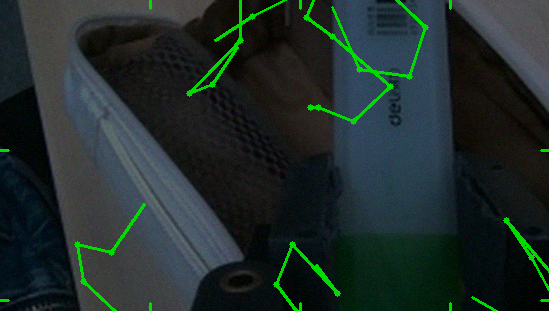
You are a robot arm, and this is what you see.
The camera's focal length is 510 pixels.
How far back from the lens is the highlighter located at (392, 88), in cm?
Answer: 8.3
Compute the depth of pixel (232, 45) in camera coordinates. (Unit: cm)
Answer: 25.1
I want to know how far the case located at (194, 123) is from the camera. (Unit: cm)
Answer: 18.6
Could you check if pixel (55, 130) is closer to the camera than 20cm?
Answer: nope
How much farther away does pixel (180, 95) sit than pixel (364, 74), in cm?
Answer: 10.6
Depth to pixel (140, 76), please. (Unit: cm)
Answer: 19.7
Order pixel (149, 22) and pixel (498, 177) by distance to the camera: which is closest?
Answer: pixel (498, 177)
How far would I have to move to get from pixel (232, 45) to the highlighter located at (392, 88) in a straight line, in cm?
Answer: 17.7
